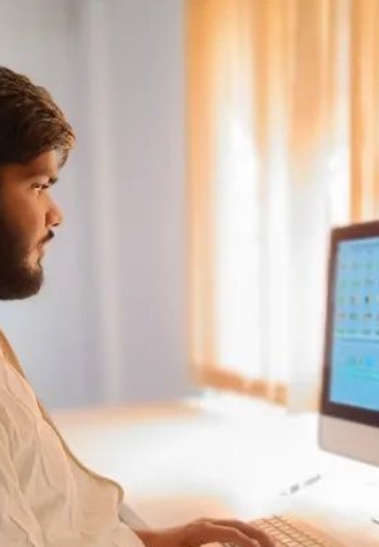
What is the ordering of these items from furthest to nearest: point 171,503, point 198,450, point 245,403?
point 245,403 → point 198,450 → point 171,503

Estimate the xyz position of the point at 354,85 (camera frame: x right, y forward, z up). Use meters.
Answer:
(0.39, 1.99, 0.44)

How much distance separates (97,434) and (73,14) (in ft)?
10.7

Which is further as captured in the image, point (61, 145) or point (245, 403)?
point (245, 403)

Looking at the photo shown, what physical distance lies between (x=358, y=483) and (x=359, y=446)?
15cm

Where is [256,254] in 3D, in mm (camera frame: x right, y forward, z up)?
(221, 2743, 60)

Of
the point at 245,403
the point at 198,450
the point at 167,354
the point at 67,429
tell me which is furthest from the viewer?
the point at 167,354

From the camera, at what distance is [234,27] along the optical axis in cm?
283

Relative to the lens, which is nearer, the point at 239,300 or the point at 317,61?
the point at 317,61

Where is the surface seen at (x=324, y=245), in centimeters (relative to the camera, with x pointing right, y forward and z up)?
(37, 223, 7)

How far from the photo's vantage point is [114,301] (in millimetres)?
4453

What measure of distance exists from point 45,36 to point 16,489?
428 cm

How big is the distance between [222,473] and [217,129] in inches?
65.6

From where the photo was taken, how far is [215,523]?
1.12 metres

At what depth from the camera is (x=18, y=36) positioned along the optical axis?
4696mm

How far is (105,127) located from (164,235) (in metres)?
1.03

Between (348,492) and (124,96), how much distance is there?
125 inches

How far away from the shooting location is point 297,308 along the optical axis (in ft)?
7.52

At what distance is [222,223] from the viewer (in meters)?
2.99

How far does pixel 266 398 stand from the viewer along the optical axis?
253 cm

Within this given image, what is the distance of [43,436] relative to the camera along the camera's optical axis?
979mm

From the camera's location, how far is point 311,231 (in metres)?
2.27

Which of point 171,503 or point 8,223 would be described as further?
point 171,503
